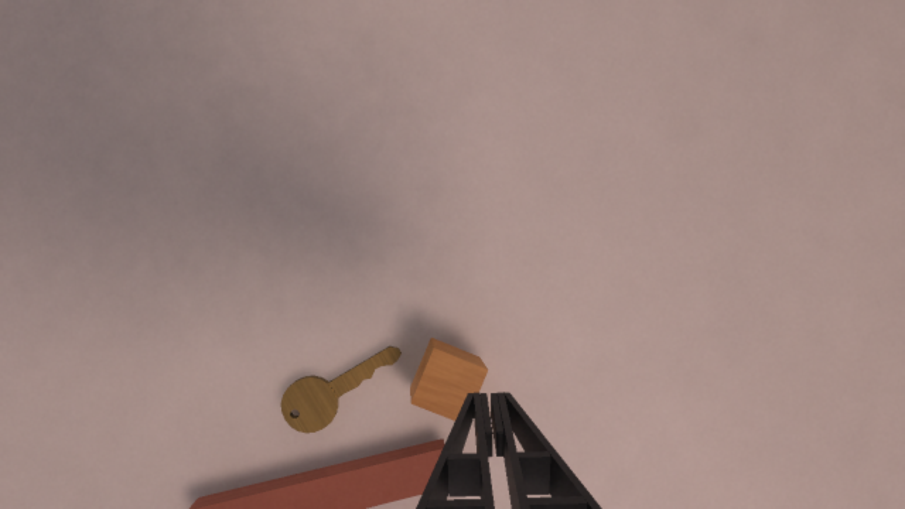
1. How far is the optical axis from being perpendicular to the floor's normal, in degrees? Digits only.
85
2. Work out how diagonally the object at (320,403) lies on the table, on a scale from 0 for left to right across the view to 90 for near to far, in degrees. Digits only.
39
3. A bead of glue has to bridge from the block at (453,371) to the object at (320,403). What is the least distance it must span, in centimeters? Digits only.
1.0
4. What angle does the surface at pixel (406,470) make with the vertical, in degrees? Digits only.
90
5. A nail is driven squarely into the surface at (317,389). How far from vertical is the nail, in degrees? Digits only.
1
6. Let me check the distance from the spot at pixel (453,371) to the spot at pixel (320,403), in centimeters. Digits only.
6.2
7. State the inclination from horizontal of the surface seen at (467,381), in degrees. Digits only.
0
